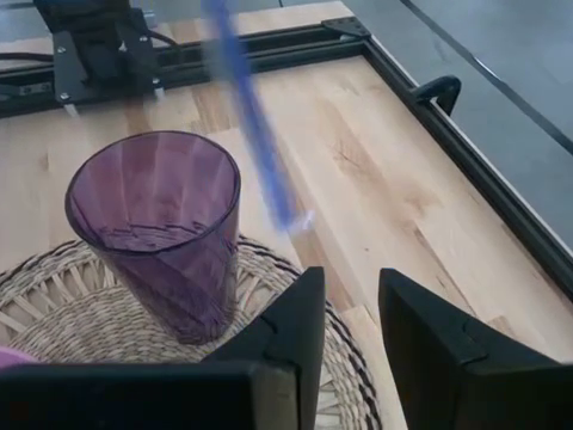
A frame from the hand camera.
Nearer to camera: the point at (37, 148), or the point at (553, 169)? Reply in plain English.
The point at (37, 148), it seems.

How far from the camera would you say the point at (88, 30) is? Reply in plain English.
It's roughly 47.3 centimetres from the lens.

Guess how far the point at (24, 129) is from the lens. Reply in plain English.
Roughly 47.6 centimetres from the viewpoint.

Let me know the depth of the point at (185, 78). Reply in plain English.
I'd say 52.8 centimetres.

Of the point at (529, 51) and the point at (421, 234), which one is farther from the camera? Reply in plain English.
The point at (529, 51), it's more distant.

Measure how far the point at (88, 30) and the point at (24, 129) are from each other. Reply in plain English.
My estimate is 13.9 centimetres.

